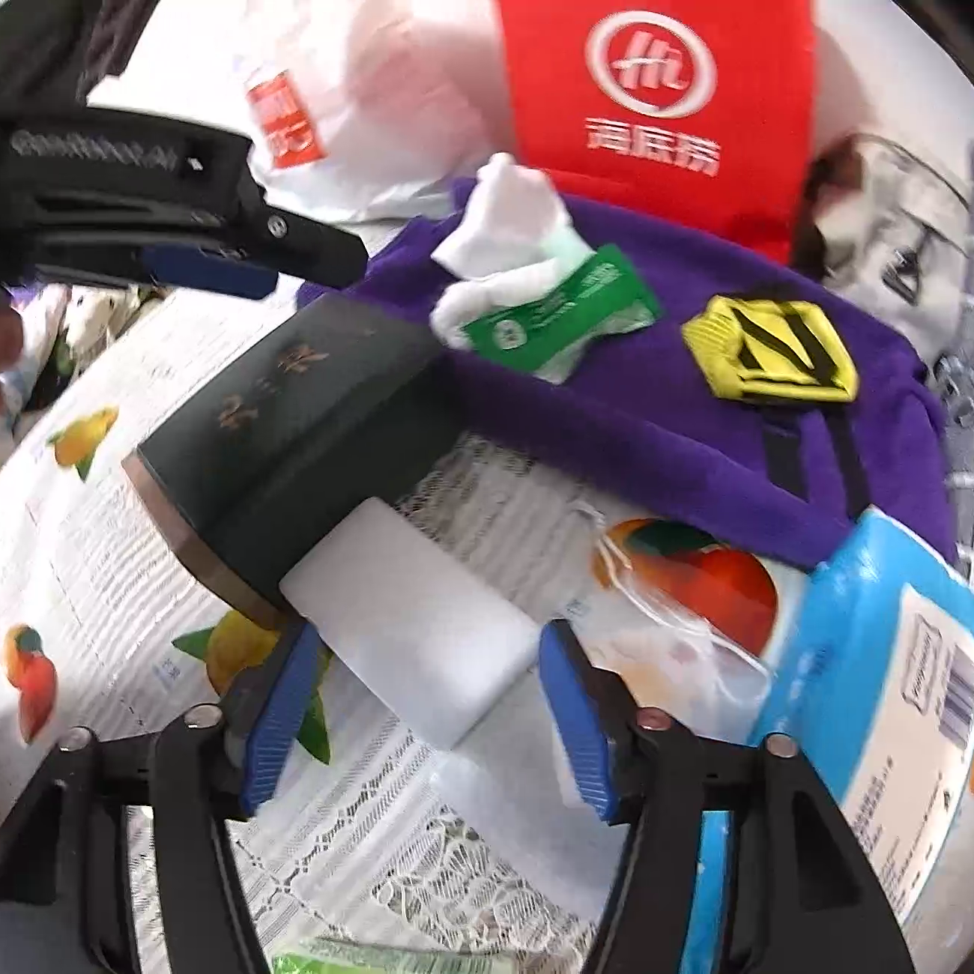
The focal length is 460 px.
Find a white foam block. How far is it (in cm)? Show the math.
Position in the image: (425, 634)
Edges: (356, 674), (461, 566)
Size in the image = √((461 − 356)² + (674 − 566)²) = 151 px
True size ≈ 4.8 cm
Depth = focal length × true size / size in the image = 460 × 4.8 / 151 = 14.6 cm
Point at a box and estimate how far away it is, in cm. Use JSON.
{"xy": [342, 407], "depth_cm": 15.0}
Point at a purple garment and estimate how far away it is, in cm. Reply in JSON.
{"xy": [637, 424], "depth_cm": 15.9}
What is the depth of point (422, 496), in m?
0.200
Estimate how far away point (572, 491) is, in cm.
18.8
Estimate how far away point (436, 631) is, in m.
0.138
